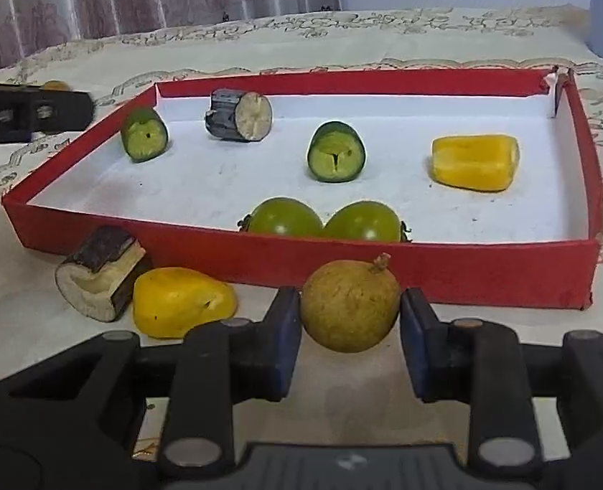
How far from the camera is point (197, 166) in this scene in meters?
0.351

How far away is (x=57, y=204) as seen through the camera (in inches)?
12.93

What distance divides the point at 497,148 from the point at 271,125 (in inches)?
6.71

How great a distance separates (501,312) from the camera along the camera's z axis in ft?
0.668

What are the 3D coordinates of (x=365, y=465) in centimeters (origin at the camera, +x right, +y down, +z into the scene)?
(0.7, 2.6, 5.9)

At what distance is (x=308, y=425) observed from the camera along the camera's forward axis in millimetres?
177

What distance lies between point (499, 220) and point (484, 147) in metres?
0.041

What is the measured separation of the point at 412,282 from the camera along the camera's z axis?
209 mm

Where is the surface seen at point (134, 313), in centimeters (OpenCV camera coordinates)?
(-7.2, 3.1, 22.2)

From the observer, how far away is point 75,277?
229mm

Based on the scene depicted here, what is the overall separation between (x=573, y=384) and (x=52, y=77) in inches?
28.94

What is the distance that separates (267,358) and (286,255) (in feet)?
0.421

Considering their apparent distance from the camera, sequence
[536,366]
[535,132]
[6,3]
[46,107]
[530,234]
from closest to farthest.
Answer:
[536,366] < [46,107] < [530,234] < [535,132] < [6,3]

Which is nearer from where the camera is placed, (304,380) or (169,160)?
(304,380)

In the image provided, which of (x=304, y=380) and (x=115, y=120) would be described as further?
(x=115, y=120)

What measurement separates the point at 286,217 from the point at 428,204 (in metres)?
0.085

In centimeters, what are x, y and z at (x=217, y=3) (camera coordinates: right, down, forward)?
(-21.5, -58.4, 120.7)

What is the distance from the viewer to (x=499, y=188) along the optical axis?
266 millimetres

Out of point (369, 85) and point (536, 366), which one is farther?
point (369, 85)

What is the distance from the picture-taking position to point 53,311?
0.247 m

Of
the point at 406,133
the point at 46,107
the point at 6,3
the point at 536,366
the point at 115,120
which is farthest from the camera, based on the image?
the point at 6,3

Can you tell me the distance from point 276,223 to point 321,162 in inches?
3.14

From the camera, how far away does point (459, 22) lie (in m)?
0.573
